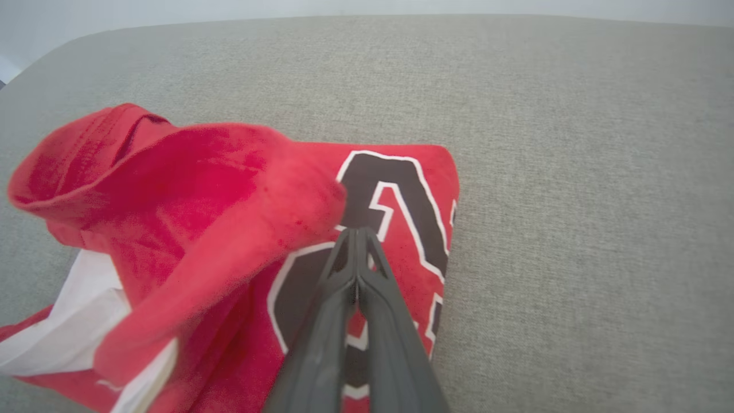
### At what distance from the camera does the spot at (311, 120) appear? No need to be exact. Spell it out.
Two hundred seven millimetres.

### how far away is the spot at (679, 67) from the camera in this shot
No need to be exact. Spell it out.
Two hundred one millimetres.

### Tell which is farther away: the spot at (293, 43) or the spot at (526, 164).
The spot at (293, 43).

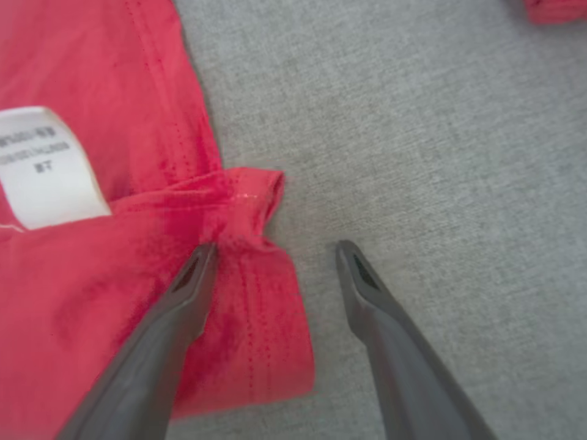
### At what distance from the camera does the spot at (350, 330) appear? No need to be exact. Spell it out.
Ninety-five millimetres.

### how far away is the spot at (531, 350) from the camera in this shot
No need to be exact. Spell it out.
Eighty-six millimetres.

